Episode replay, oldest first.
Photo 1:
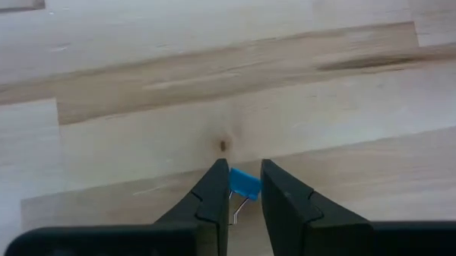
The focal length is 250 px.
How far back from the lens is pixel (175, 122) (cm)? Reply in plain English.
Depth: 11.7 centimetres.
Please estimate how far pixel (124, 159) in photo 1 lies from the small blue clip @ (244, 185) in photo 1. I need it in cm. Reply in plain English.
roughly 5.6 centimetres
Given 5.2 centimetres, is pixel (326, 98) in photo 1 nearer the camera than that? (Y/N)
N
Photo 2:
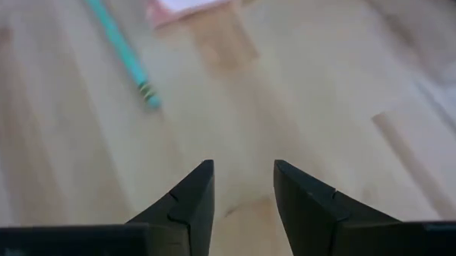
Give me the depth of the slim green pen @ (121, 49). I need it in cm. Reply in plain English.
About 19.6 centimetres from the camera.
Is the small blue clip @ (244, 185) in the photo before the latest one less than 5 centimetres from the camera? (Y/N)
N
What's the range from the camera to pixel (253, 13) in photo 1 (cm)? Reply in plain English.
That's 12.3 centimetres.
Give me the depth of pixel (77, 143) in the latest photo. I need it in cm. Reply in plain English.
That's 18.1 centimetres.
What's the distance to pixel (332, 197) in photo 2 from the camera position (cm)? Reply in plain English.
Roughly 7.3 centimetres.
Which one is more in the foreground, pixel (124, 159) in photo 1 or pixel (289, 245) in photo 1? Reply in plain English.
It looks like pixel (289, 245) in photo 1 is nearer.
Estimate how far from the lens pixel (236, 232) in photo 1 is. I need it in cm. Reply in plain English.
Maybe 11.5 centimetres.
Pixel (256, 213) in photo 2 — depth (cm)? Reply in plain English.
I'd estimate 16.2 centimetres.
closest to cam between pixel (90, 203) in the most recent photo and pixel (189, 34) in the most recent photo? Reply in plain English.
Pixel (90, 203) in the most recent photo sits closer.
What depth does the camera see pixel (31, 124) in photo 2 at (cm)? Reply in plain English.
It's about 18.6 centimetres away.
